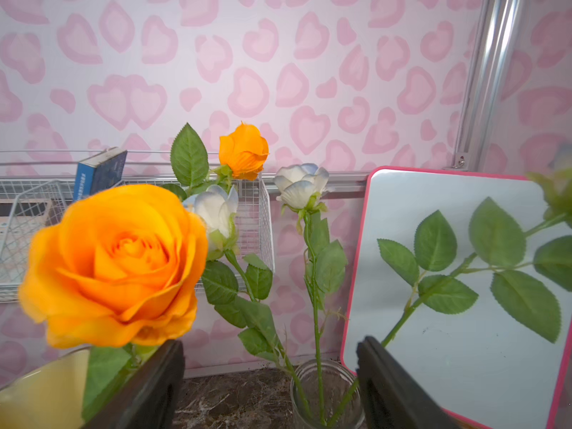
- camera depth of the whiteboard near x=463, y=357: 393 millimeters
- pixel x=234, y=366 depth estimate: 516 millimeters
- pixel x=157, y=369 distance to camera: 72 millimeters
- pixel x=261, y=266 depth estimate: 227 millimeters
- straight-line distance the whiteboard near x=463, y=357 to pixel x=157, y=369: 474 millimeters
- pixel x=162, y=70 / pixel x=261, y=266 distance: 349 millimeters
